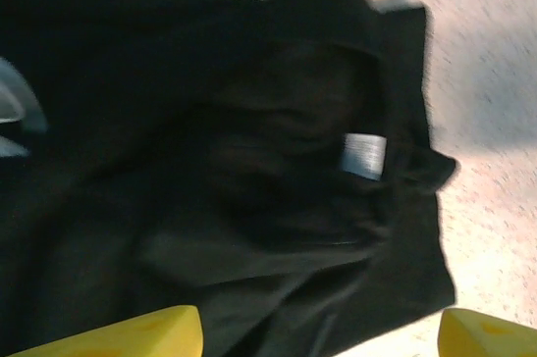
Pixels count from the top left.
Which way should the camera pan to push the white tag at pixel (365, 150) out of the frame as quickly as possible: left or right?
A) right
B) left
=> B
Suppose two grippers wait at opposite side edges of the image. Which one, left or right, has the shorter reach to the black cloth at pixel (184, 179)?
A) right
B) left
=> B
